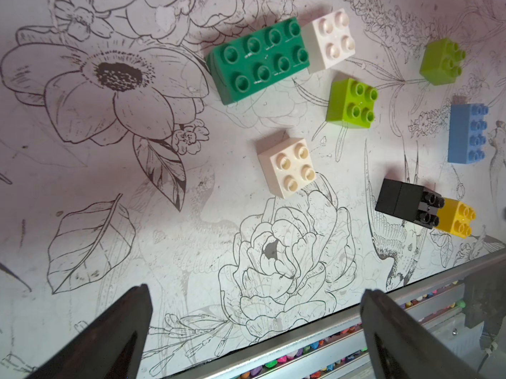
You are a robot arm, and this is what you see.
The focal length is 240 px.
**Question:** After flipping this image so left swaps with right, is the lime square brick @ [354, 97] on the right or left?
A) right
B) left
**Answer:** B)

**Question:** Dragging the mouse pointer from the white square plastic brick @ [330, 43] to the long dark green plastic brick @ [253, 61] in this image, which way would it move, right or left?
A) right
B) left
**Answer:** B)

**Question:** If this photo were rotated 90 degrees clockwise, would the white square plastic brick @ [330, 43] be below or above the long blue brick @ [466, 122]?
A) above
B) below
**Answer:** A)

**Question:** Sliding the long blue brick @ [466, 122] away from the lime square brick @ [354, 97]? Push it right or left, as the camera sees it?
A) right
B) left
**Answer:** A)

